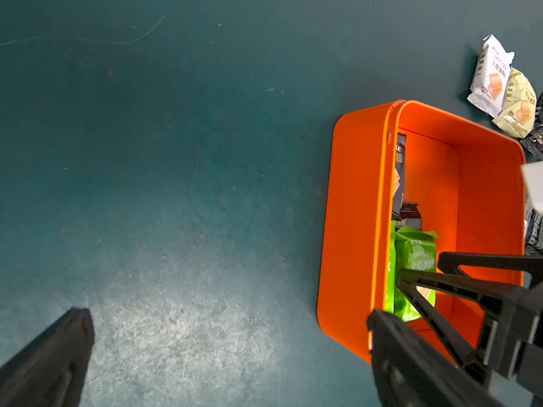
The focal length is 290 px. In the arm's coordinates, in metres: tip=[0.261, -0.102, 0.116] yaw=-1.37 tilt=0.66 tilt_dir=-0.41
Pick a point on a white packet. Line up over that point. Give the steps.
White packet: at (491, 78)
Going straight down, the gripper lands at: (166, 257)
Gap right in the picture ~ 0.361 m
Gap up in the picture ~ 0.155 m
Picture right, in the arm's axes = (cos(yaw), sin(yaw)) = (cos(-1.37), sin(-1.37)) = (0.199, -0.980)
Picture up, in the arm's axes = (-sin(yaw), cos(yaw)) = (0.980, 0.199)
Move = gap right * picture right + gap up * picture up = 0.361 * (0.199, -0.980) + 0.155 * (0.980, 0.199) = (0.224, -0.323) m
Goal = tip + move = (0.261, -0.102) + (0.224, -0.323) = (0.485, -0.425) m
Distance to move = sqrt(0.224**2 + (-0.323)**2) = 0.393 m
Lined up to begin with (within 0.02 m)? 0.393 >= 0.02, so no
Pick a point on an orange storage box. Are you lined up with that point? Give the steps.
Orange storage box: at (465, 181)
Going straight down, the gripper lands at: (166, 257)
Gap right in the picture ~ 0.309 m
Gap up in the picture ~ 0.046 m
Picture right, in the arm's axes = (cos(yaw), sin(yaw)) = (cos(-1.37), sin(-1.37)) = (0.199, -0.980)
Picture up, in the arm's axes = (-sin(yaw), cos(yaw)) = (0.980, 0.199)
Move = gap right * picture right + gap up * picture up = 0.309 * (0.199, -0.980) + 0.046 * (0.980, 0.199) = (0.107, -0.294) m
Goal = tip + move = (0.261, -0.102) + (0.107, -0.294) = (0.368, -0.396) m
Distance to move = sqrt(0.107**2 + (-0.294)**2) = 0.313 m
Lined up (within 0.02 m)? 0.313 >= 0.02, so no
